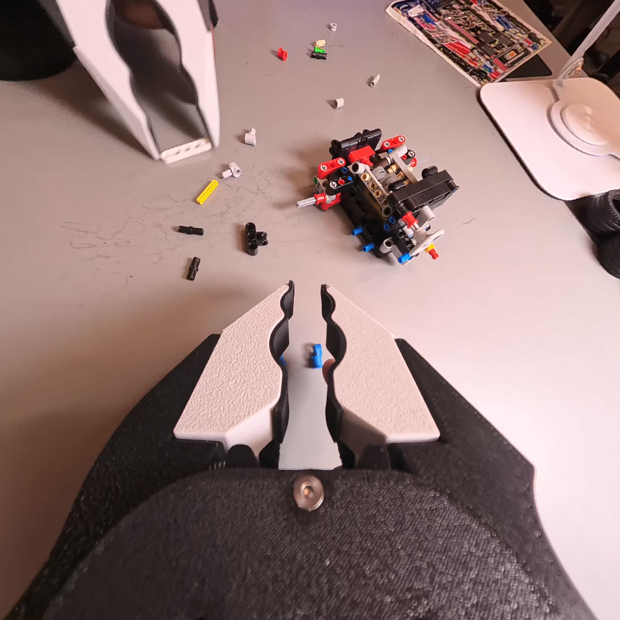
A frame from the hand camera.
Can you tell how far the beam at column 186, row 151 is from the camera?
206 millimetres
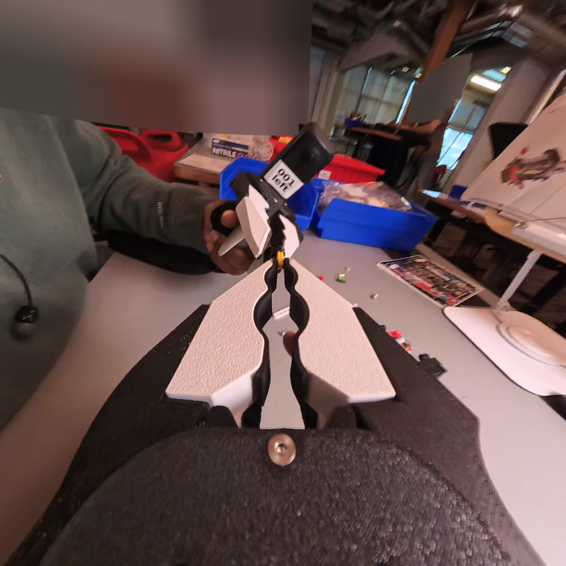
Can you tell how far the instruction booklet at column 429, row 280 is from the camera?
520 millimetres
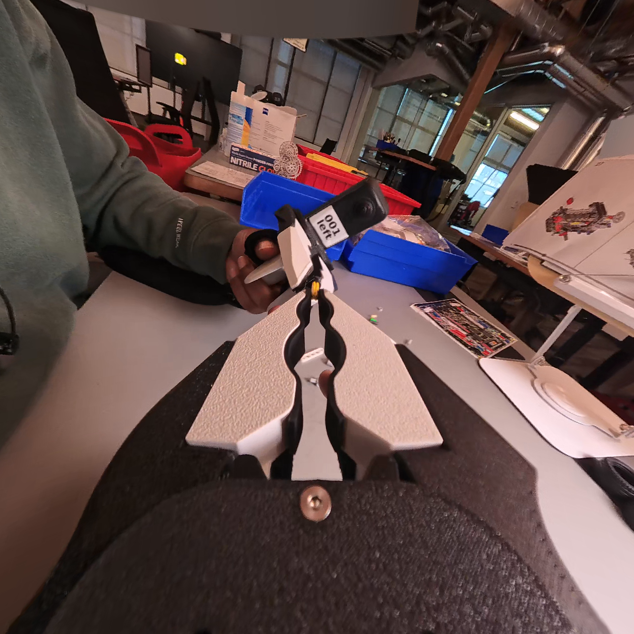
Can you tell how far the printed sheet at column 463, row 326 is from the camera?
544 millimetres
